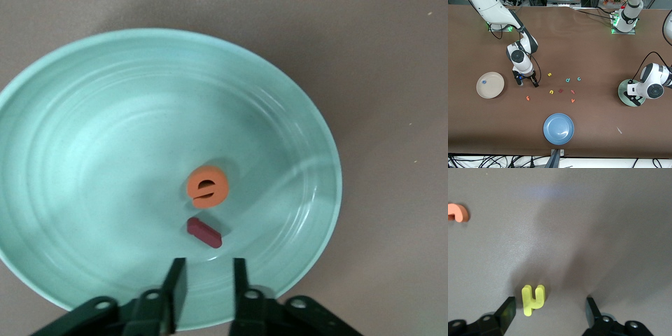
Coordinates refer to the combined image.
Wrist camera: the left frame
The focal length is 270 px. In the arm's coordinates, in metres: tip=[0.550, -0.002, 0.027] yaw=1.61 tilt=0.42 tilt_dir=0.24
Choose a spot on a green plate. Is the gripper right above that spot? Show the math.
Green plate: at (83, 140)
Spot straight below the gripper: (207, 247)
Error right in the picture ≈ -0.064 m
Error up in the picture ≈ 0.079 m
Picture right, in the arm's axes = (cos(yaw), sin(yaw)) = (cos(1.61), sin(1.61)) = (-0.039, 0.999)
Picture up, in the arm's axes = (-sin(yaw), cos(yaw)) = (-0.999, -0.039)
Move = error right * picture right + error up * picture up = -0.064 * (-0.039, 0.999) + 0.079 * (-0.999, -0.039) = (-0.076, -0.067) m
New position = tip + move = (0.550, -0.002) + (-0.076, -0.067) = (0.474, -0.069) m
Distance to move = sqrt((-0.076)^2 + (-0.067)^2) = 0.101 m
Lined up (within 0.02 m)? 0.101 >= 0.02, so no
